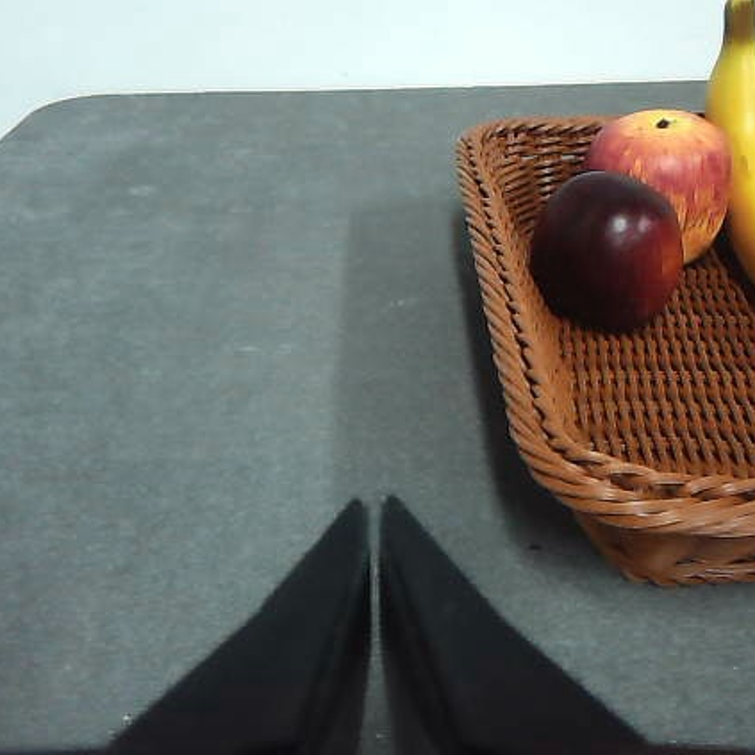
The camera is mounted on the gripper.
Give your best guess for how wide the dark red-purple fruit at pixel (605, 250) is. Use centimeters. about 6.1cm
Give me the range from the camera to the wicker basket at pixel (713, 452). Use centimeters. about 28.9cm
